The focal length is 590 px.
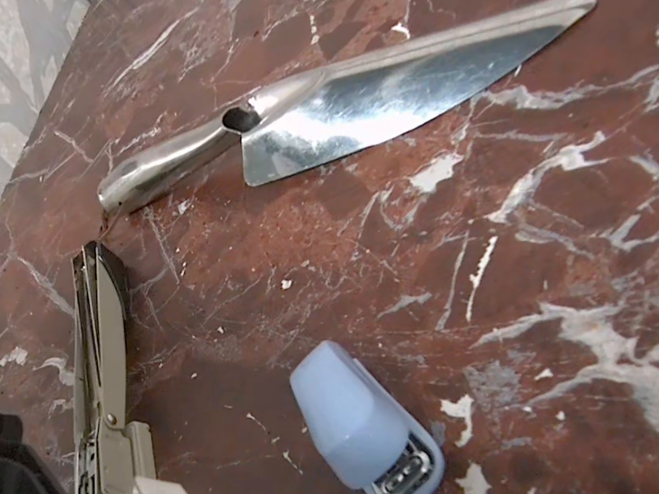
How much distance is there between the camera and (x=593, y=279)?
209 mm

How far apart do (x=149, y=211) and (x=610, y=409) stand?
305 millimetres

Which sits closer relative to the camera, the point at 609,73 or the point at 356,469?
the point at 356,469

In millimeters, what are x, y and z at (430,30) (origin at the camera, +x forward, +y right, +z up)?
(320, 43, 94)

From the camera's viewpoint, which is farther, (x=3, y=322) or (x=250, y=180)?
(x=3, y=322)

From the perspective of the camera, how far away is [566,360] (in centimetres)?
19.9

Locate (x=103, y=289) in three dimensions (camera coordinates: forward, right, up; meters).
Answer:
(0.345, -0.140, -0.024)

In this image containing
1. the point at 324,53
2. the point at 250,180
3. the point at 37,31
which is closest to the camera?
the point at 250,180

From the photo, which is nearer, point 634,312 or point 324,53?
point 634,312

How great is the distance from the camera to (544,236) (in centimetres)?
22.7

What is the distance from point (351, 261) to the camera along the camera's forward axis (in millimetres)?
271

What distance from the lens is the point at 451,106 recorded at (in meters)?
0.284

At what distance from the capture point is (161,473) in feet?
0.881

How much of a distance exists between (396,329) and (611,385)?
0.075 metres

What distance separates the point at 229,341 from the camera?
290mm

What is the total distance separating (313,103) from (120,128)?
10.23 inches

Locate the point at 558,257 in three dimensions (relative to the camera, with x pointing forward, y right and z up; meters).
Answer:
(0.220, 0.073, -0.005)

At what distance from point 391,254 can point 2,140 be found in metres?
0.630

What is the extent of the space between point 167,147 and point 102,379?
14.6 cm

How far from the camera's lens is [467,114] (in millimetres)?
278

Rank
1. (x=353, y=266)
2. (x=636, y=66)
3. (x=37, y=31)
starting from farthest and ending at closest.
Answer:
(x=37, y=31), (x=353, y=266), (x=636, y=66)

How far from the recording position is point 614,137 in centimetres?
23.3

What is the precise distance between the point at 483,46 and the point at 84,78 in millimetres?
490
